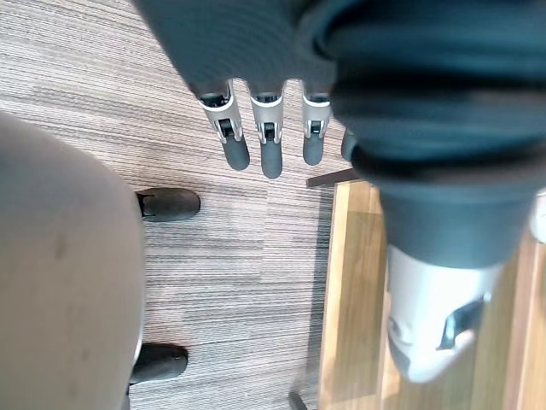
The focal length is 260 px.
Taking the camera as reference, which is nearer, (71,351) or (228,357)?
(71,351)

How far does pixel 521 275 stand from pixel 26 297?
366mm

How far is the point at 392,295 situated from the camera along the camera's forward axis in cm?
7.2

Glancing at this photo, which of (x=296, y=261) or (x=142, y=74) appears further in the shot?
(x=296, y=261)

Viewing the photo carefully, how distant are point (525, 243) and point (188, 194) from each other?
48.2 cm

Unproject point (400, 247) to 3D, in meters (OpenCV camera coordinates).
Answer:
(0.030, 0.009, 0.064)

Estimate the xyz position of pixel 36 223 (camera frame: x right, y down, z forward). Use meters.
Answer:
(-0.110, 0.005, 0.117)

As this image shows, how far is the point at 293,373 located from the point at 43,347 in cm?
61.8

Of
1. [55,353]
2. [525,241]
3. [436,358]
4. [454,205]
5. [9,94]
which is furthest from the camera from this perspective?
[9,94]

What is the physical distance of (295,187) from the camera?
0.600 meters

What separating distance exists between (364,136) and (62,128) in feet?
1.831

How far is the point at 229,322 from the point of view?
552 millimetres

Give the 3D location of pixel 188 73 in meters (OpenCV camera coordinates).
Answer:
(-0.024, -0.036, 0.068)

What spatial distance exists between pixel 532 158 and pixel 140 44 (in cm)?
60.0

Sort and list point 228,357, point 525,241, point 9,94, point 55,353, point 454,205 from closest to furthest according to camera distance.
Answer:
point 454,205 < point 55,353 < point 525,241 < point 9,94 < point 228,357

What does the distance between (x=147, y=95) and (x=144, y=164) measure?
0.128 m

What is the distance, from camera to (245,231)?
0.558 meters

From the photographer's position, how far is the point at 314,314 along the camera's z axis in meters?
0.631

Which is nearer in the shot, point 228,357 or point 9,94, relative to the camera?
point 9,94

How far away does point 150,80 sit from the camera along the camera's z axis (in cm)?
48.2

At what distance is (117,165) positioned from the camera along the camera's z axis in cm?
46.7

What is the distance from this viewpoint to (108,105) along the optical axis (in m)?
0.458

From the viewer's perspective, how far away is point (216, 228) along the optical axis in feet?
1.755
